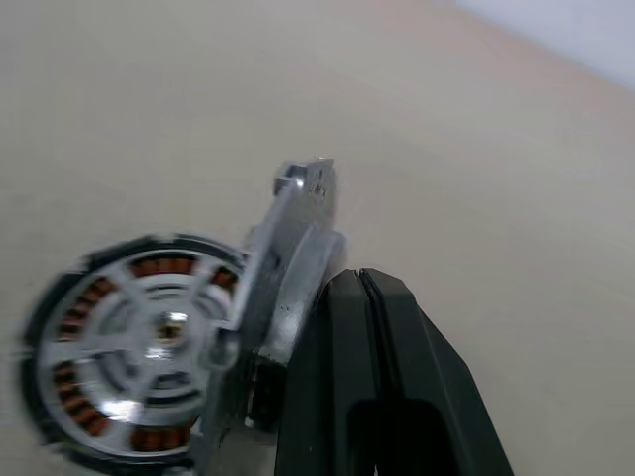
The depth at point (290, 349) is 0.07 meters.
Comparing point (210, 403) and point (134, 390), the smaller distance from the camera belongs to point (210, 403).
The depth of point (274, 274) is 0.08 meters.
Between point (173, 244) and point (61, 363), the greater distance from the camera belongs to point (173, 244).
The estimated depth of point (82, 404) from the camera is 0.11 meters.
The estimated distance from point (173, 244) to point (290, 349) is 0.09 meters.
Measured in 3D, the distance from point (82, 404) to point (210, 403) is 0.07 meters.
